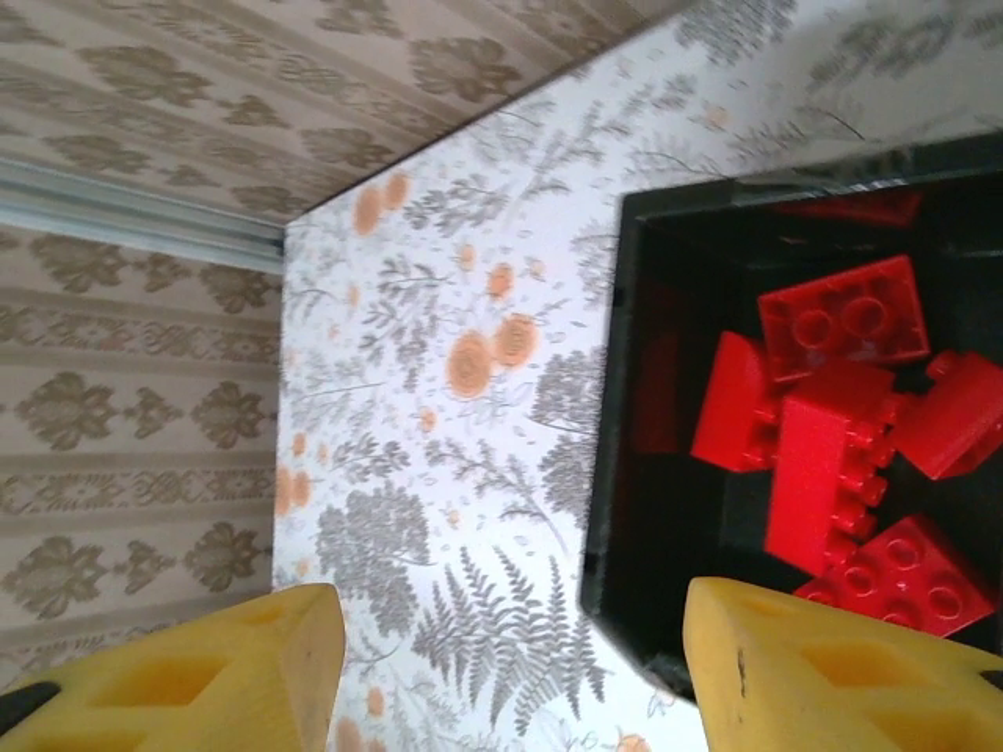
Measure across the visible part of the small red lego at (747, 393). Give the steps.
Physical size: about 4.6 cm
Edges: (728, 469), (760, 343)
Size in pixels = sqrt((760 - 728)^2 + (469 - 343)^2) = 130 px
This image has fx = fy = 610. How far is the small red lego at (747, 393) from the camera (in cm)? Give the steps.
Distance from the camera = focal length * physical size / size in pixels = 610 * 4.6 / 130 = 21.6 cm
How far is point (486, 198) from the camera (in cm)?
37.6
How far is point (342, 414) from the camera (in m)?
0.487
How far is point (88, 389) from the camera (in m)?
0.541
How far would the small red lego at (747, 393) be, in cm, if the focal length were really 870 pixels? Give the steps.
Distance from the camera = focal length * physical size / size in pixels = 870 * 4.6 / 130 = 30.8 cm
